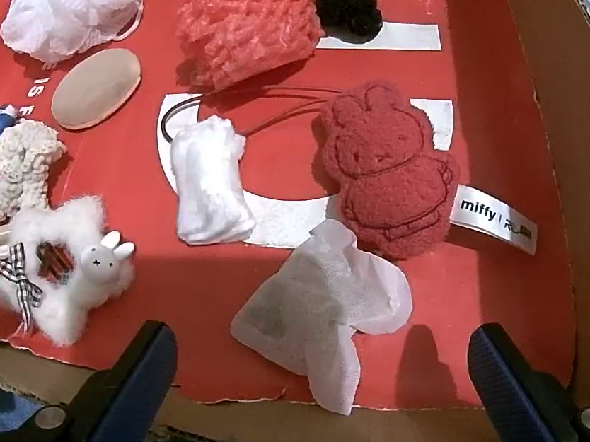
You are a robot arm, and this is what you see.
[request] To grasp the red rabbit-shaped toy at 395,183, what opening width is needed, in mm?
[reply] 38 mm
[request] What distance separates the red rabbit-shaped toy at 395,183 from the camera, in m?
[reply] 0.142 m
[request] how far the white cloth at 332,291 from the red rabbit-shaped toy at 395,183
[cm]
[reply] 4.1 cm
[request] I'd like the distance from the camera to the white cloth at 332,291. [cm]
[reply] 13.7 cm
